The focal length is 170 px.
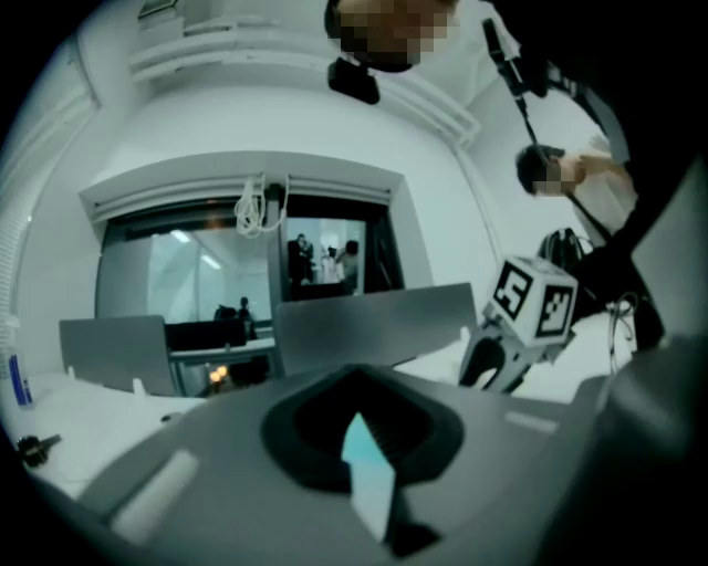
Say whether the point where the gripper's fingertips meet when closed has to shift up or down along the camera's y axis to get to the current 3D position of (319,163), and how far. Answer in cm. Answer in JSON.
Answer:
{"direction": "up", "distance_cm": 70.8}

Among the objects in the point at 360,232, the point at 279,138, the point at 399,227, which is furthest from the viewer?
the point at 360,232

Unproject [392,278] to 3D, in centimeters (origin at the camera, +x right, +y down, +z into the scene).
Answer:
(25.3, -4.2, 114.6)

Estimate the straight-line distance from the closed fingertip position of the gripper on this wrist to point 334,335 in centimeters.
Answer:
35.8

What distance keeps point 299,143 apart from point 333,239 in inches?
28.06

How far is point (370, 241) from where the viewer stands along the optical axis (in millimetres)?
1291

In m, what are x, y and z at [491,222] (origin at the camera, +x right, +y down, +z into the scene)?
(1.365, -0.618, 1.349)

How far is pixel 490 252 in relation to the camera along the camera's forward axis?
1.313m

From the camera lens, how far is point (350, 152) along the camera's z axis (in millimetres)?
820

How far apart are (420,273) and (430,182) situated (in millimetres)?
741

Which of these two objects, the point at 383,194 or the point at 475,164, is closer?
the point at 383,194

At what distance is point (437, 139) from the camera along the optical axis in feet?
4.760

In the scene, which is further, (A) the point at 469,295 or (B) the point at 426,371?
(A) the point at 469,295

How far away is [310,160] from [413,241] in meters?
0.745

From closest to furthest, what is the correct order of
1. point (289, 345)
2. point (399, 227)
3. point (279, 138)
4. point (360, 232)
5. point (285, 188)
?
point (289, 345), point (279, 138), point (285, 188), point (399, 227), point (360, 232)

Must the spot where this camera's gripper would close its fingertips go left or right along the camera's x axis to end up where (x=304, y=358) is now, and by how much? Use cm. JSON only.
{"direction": "left", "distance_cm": 14.5}

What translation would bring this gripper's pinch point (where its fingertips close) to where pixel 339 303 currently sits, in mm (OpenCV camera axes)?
(-55, 2, 358)

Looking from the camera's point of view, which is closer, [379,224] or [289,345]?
[289,345]

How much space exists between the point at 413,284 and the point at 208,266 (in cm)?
136.3

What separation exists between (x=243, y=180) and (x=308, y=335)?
2.859ft

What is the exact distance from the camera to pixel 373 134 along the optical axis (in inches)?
37.92

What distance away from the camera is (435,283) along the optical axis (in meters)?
0.859

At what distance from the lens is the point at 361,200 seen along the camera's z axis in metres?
1.033

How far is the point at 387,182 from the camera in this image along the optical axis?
3.313ft

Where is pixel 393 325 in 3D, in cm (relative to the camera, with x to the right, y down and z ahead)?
(11.9, 13.2, 51.3)

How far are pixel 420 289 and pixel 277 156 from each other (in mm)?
911

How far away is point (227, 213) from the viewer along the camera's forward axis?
0.913m
